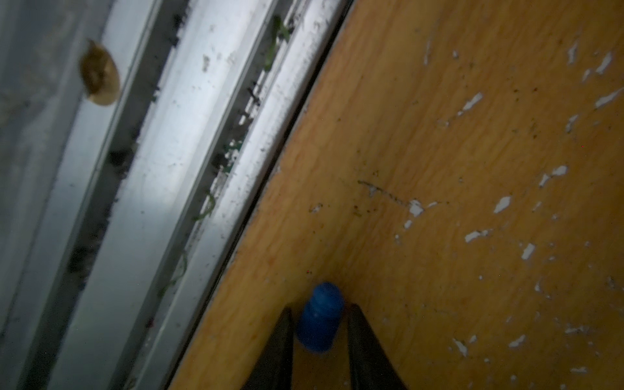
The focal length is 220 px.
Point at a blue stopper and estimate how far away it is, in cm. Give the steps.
Pixel: (319, 321)
Edge pixels: (303, 310), (339, 323)
Apparent size = sqrt((339 - 303)^2 + (323 - 310)^2) = 38 px
Actual size ≈ 1.5 cm
Depth = focal length * actual size / apparent size = 220 * 1.5 / 38 = 8.7 cm
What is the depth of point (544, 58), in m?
0.089
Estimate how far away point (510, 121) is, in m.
0.092
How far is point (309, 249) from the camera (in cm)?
9.3
